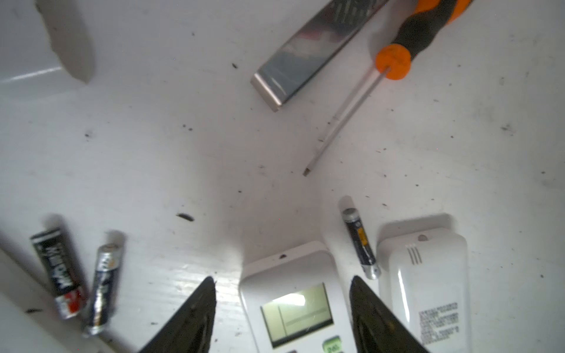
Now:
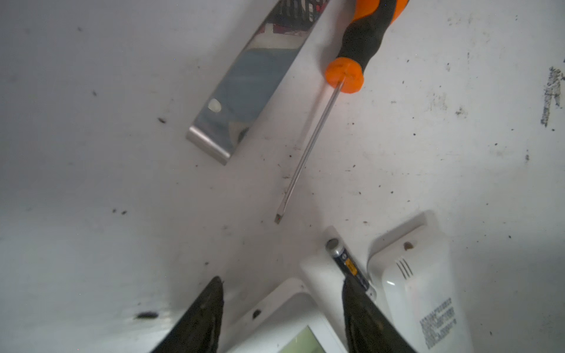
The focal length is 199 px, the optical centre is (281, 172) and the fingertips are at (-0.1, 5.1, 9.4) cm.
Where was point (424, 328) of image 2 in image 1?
[422, 321]
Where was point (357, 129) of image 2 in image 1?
[395, 116]
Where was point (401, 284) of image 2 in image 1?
[407, 268]
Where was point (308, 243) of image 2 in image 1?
[327, 205]
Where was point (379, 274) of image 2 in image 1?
[387, 254]
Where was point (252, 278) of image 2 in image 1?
[274, 218]
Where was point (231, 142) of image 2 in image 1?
[284, 93]
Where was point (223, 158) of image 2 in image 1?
[275, 106]
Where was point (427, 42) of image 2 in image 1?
[483, 53]
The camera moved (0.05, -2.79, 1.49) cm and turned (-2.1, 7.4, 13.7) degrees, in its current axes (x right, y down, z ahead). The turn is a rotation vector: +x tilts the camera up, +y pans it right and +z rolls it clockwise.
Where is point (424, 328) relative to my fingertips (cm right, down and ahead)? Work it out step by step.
In image 1: (422, 321)
Lens distortion: small
Without the rotation = (422, 321) rotated by (2.1, -7.4, -13.7) degrees = (410, 268)
Disparity in y = 268 - 328 = -60 px
Pixels from centre = 268 - 172 = 96 px
Depth = (focal length × move down - pixels from centre × move ahead) / disparity = (199 × (-2.79) - 96 × 1.49) / (-60) = (-555.21 - 143.04) / (-60) = -698.25 / (-60) = 11.6 cm
Right of the camera ≈ 8.4 cm
Down from the camera ≈ 8.6 cm
From the fingertips = (right, down, depth) - fingertips = (8.4, 8.6, 11.6) - (-0.1, 5.1, 9.4) = (8.5, 3.5, 2.2) cm
Would closing now pinch that exact spot? no
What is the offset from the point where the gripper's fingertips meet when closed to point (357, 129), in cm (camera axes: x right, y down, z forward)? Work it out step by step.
In image 1: (395, 116)
Lens distortion: small
Without the rotation = (395, 116) rotated by (2.1, -7.4, -13.7) degrees = (348, 90)
Disparity in y = 90 - 129 = -39 px
Pixels from centre = 90 - 172 = -82 px
Depth = (focal length × move down - pixels from centre × move ahead) / disparity = (199 × (-2.79) - (-82) × 1.49) / (-39) = (-555.21 - (-122.18)) / (-39) = -433.03 / (-39) = 11.1 cm
Right of the camera ≈ 4.2 cm
Down from the camera ≈ -2.2 cm
From the fingertips = (right, down, depth) - fingertips = (4.2, -2.2, 11.1) - (-0.1, 5.1, 9.4) = (4.3, -7.3, 1.7) cm
Would closing now pinch that exact spot? no
